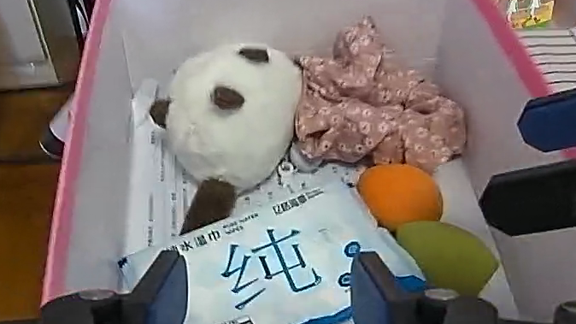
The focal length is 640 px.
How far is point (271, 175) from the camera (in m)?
0.37
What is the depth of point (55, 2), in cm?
137.1
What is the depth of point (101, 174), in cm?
28.7
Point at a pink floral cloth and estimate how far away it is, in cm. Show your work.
Pixel: (366, 105)
Opposite edges: (303, 85), (450, 100)
Size in pixels = √((450 − 303)² + (100 − 85)²) = 148 px
Physical size ≈ 8.6 cm
Distance = focal length × physical size / size in pixels = 640 × 8.6 / 148 = 37.2 cm
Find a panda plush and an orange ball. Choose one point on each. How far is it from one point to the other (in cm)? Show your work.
Panda plush: pixel (227, 109), depth ≈ 32.3 cm
Orange ball: pixel (398, 194), depth ≈ 31.5 cm
Offset in the image plane ≈ 9.6 cm
Depth offset = 32.3 − 31.5 = 0.8 cm
Total distance = √(offset in the image plane² + depth offset²) = √(9.6² + 0.8²) = 9.6 cm
